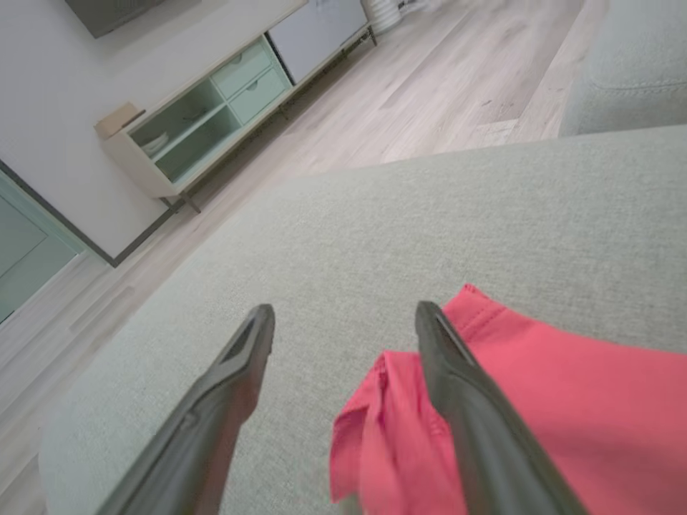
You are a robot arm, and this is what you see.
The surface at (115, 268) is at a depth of 1.9 m.
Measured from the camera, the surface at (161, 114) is 1.9 m away.
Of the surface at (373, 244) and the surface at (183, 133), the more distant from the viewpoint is the surface at (183, 133).
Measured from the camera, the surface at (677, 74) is 0.3 m away.
